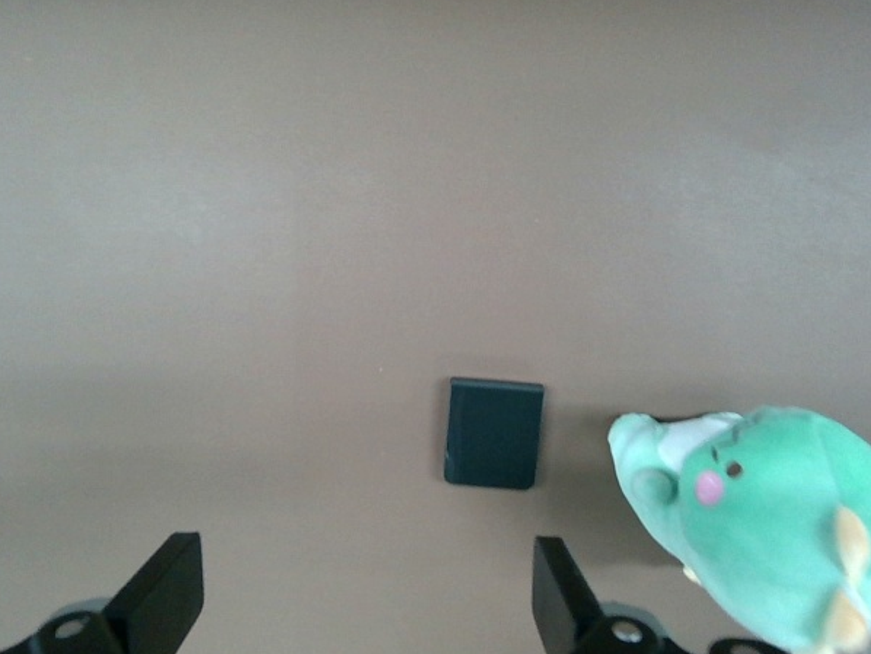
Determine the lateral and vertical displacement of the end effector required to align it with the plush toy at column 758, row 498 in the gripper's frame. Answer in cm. The gripper should go 18.3 cm right and 2.9 cm down.
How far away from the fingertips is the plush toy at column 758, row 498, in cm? 21.4 cm, roughly.
